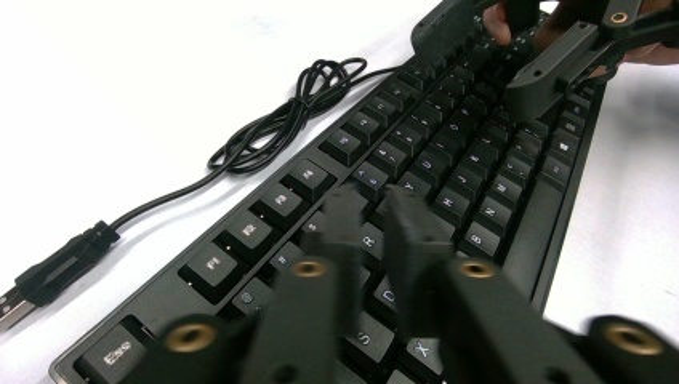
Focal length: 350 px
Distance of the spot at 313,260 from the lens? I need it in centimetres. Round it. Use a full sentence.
The estimated depth of the spot at 313,260 from the camera is 7 cm.
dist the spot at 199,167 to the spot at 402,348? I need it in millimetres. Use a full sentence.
Between the spot at 199,167 and the spot at 402,348, the distance is 130 mm.
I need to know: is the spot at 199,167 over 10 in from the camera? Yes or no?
no
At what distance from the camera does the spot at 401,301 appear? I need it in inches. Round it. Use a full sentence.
The camera is separated from the spot at 401,301 by 3 in.
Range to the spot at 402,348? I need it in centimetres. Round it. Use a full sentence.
The depth of the spot at 402,348 is 12 cm.
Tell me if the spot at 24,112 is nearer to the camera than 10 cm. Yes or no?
no
